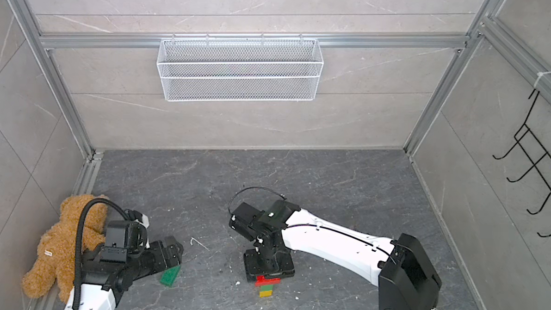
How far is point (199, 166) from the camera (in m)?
1.190
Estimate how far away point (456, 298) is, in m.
0.892
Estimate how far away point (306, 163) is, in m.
1.202
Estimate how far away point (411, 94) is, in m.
1.100
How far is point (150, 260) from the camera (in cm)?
71.7
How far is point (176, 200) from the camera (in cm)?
109.9
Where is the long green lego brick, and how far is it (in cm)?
(168, 276), 91.2 cm
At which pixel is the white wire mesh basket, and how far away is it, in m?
(202, 73), 0.902 m
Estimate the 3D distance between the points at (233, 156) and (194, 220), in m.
0.304
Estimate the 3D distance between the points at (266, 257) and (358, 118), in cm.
69.7
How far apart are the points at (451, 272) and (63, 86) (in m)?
1.266
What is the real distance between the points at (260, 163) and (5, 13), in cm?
83.4
